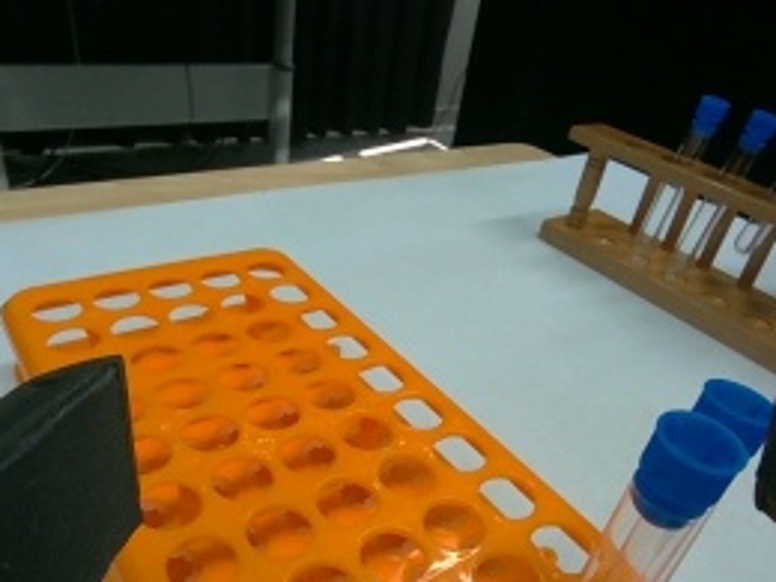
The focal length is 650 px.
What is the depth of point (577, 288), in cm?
43.7
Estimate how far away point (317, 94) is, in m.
2.42
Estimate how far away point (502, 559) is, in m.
0.18
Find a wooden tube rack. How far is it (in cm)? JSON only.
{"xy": [750, 320], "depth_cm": 40.5}
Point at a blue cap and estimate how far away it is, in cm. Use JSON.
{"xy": [693, 455], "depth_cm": 12.1}
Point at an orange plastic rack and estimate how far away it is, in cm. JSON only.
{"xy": [344, 574], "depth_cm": 17.2}
